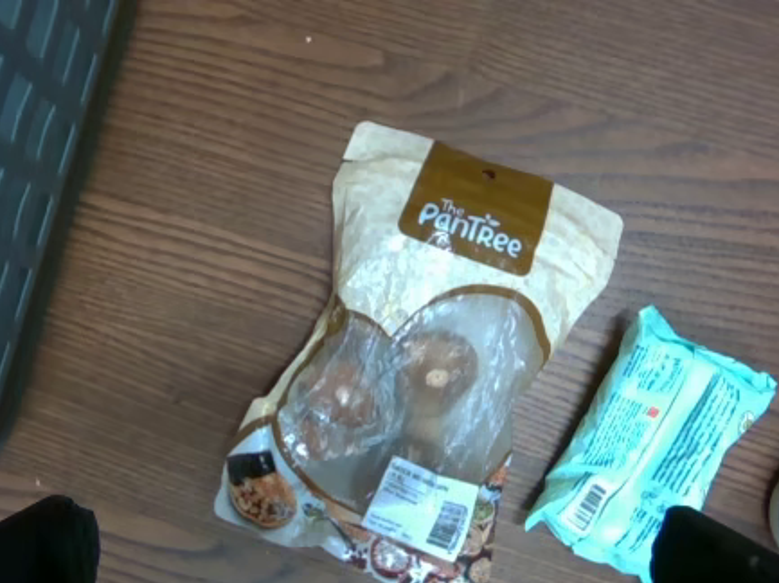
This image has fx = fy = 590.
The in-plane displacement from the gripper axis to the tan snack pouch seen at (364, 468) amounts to 0.002 m to the left and 0.115 m down.
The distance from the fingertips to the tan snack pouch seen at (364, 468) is 0.192 m.
